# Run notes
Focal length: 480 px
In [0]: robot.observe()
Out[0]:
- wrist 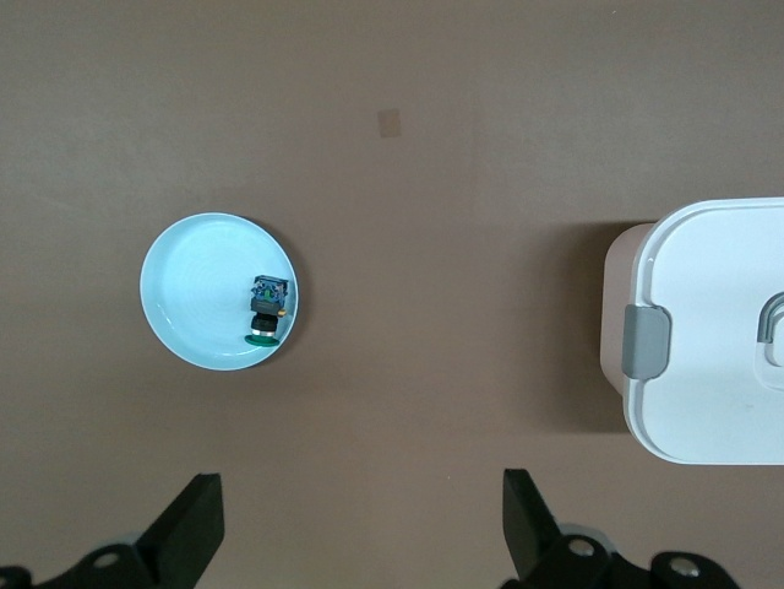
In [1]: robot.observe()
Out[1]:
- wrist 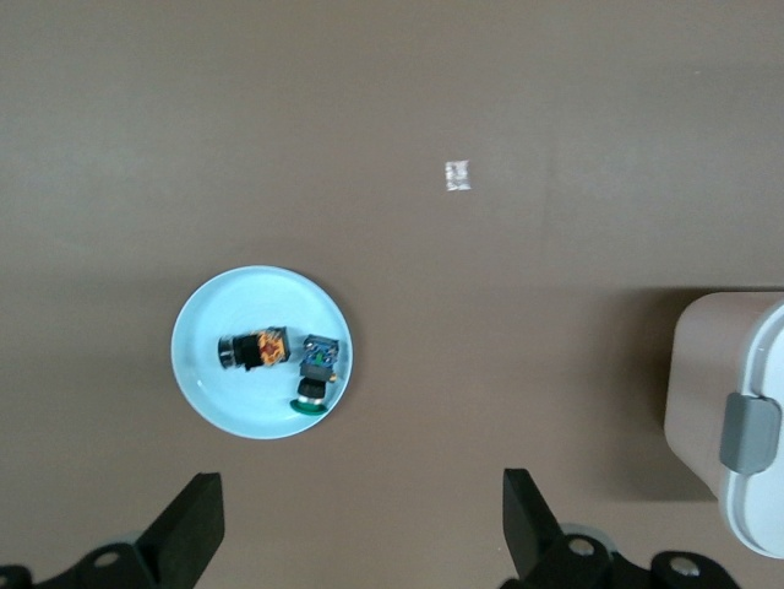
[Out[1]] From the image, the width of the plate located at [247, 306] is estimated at 0.19 m.
